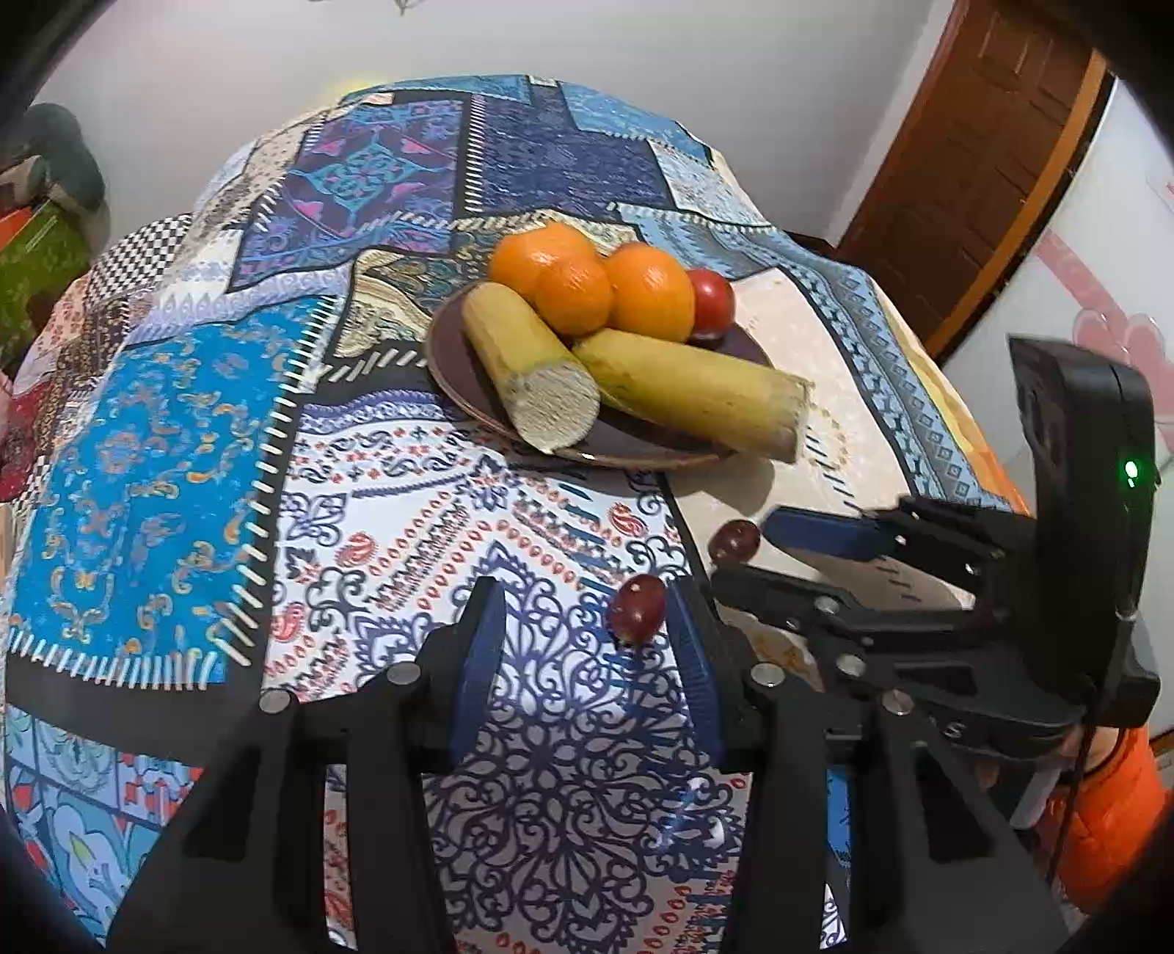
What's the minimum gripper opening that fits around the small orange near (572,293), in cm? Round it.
Roughly 4 centimetres
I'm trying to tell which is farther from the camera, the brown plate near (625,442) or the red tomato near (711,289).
The red tomato
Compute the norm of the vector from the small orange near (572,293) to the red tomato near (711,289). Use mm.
Roughly 105 millimetres
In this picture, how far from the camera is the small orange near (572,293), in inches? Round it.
Roughly 7 inches
